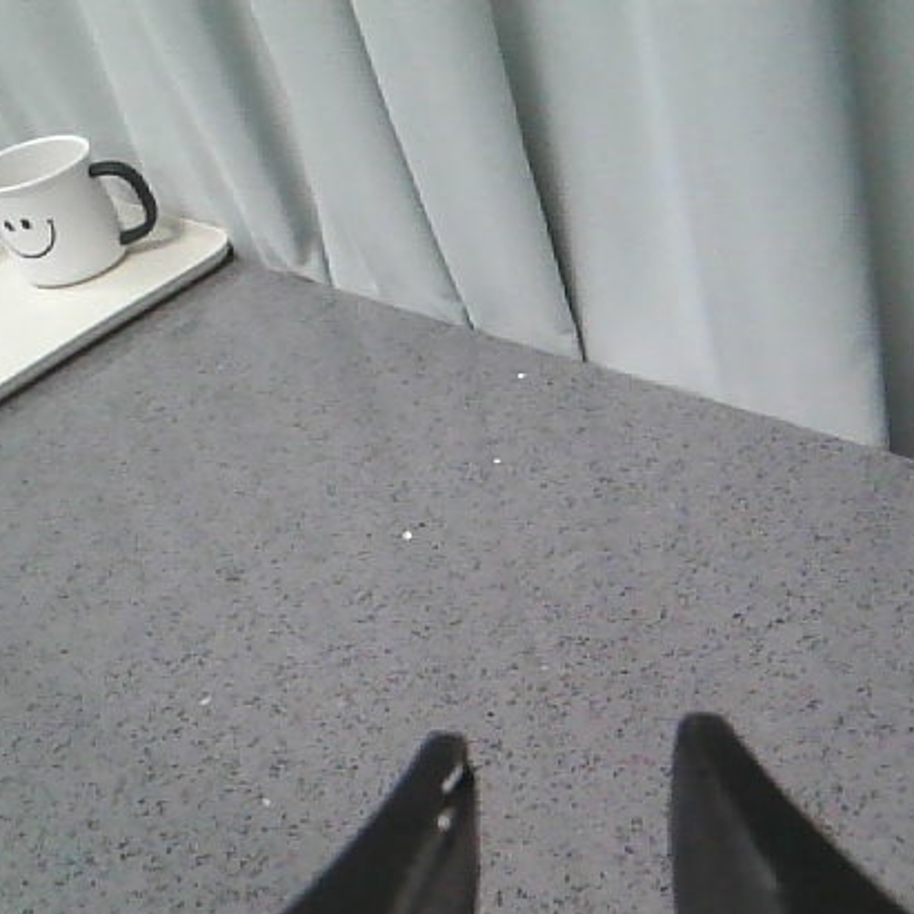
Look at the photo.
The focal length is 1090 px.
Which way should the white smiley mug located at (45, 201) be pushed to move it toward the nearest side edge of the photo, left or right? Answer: Left
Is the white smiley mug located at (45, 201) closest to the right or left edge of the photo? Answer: Left
